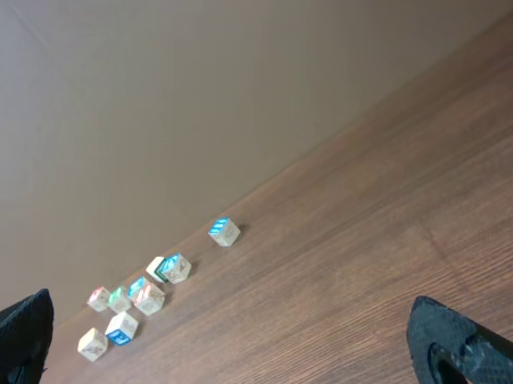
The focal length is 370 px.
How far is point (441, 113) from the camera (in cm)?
45.2
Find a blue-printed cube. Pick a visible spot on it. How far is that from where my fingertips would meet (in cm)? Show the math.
Where the fingertips would meet: pixel (230, 313), depth ≈ 9.5 cm
Blue-printed cube: pixel (124, 325), depth ≈ 52.7 cm
Forward = object depth - fingertip depth = 52.7 - 9.5 = 43.2 cm
Right of the fingertips ≈ -15.2 cm
Down from the fingertips ≈ 17.7 cm
Straight-line distance = √(forward² + right² + down²) = √(43.2² + (-15.2)² + 17.7²) = 49.1 cm
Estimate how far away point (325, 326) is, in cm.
32.0
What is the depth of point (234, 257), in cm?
51.4
